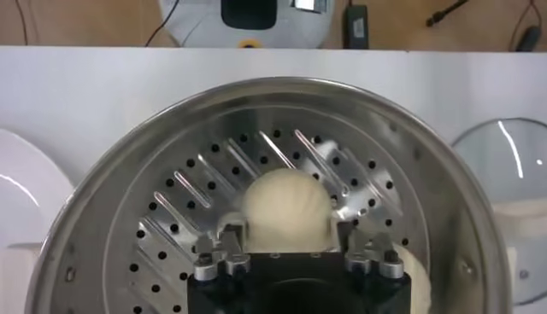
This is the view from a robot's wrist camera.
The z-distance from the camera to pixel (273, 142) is 23.5 centimeters.
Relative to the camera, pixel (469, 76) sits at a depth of 42.3 centimeters.
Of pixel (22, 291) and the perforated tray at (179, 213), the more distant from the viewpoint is pixel (22, 291).
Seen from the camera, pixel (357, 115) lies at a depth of 22.6 centimeters.
